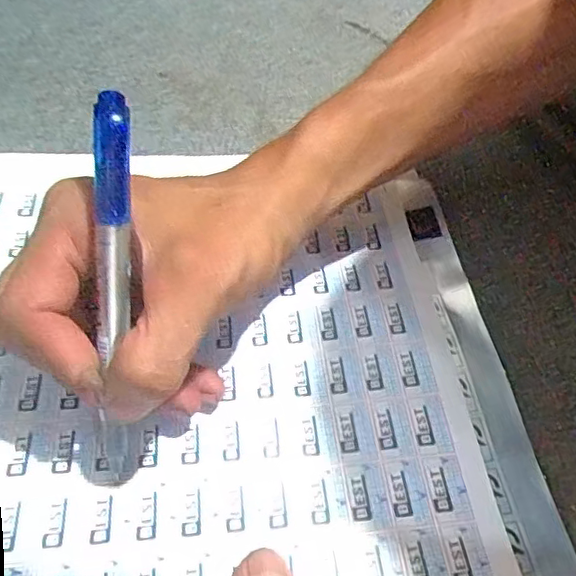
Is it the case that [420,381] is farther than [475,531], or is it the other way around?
[420,381]

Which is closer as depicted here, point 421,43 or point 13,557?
point 13,557

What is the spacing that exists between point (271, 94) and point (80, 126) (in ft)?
0.385

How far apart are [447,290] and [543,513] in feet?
0.330

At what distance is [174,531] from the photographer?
199 millimetres

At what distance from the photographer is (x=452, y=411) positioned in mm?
235

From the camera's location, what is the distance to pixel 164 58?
37.5 centimetres

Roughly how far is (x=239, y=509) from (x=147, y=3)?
356mm

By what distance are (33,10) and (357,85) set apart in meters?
0.265

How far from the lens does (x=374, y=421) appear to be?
231mm

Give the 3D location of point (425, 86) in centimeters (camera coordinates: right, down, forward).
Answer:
(5.6, -8.2, 23.8)

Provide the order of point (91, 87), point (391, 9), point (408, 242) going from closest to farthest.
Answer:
point (408, 242) → point (91, 87) → point (391, 9)

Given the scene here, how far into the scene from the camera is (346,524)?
0.677ft

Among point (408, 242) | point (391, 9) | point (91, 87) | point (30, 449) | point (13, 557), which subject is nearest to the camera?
point (13, 557)

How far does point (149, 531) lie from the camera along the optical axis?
7.80 inches

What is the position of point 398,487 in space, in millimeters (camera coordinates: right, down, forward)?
(41, 73, 215)

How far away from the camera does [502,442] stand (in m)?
0.231

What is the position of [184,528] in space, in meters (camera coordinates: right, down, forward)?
(-0.035, 0.082, 0.200)

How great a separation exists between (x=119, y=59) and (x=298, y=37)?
126 millimetres

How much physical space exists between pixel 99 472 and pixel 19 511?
0.090 ft

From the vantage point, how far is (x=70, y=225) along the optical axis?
190mm

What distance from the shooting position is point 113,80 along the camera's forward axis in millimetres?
354

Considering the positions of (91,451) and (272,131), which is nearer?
(91,451)
